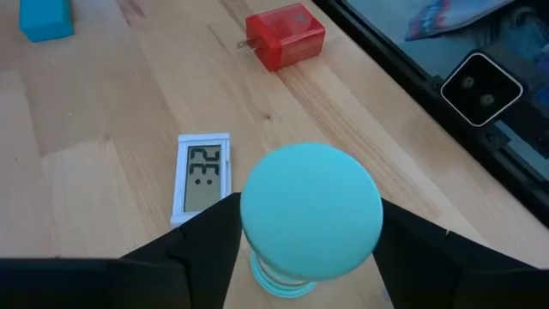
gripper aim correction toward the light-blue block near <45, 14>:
Left by 216 mm, up by 91 mm
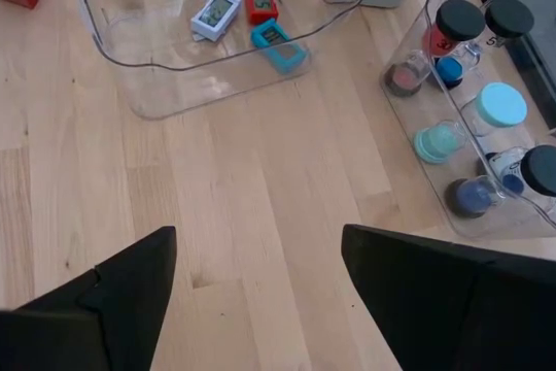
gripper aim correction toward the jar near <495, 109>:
Right by 225 mm, up by 14 mm
